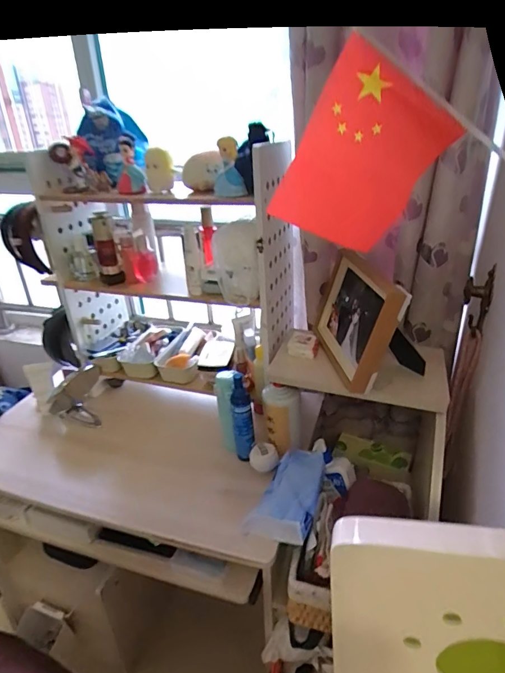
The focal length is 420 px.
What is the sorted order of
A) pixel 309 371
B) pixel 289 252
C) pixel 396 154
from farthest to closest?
pixel 289 252, pixel 309 371, pixel 396 154

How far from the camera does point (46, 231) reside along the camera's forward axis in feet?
3.268

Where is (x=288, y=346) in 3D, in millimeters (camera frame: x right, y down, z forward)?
(76, 20, 873)

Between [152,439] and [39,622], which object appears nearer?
[152,439]

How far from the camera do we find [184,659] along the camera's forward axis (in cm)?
108.3

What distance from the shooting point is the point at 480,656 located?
0.480 meters

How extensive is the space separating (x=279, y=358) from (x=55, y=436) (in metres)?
0.600

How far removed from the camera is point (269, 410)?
2.815 ft

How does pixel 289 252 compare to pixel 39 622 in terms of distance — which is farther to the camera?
pixel 39 622

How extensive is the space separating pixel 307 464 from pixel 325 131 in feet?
1.863

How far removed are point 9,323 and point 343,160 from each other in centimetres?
153.3

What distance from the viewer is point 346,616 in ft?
1.621

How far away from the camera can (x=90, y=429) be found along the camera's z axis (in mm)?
1050

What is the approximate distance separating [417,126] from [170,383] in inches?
30.09

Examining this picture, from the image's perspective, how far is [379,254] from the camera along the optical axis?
0.898 metres

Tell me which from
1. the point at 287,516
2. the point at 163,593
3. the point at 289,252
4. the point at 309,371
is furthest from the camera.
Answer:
the point at 163,593

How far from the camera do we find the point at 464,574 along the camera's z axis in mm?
449

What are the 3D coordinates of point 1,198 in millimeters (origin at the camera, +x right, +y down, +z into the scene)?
(-936, -517, 1571)

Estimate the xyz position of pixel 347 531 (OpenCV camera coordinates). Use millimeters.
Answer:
(111, 226, 487)

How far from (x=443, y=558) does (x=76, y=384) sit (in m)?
0.923

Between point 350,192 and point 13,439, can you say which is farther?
point 13,439

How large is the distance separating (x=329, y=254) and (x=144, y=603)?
0.992m

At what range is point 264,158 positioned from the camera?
0.735m
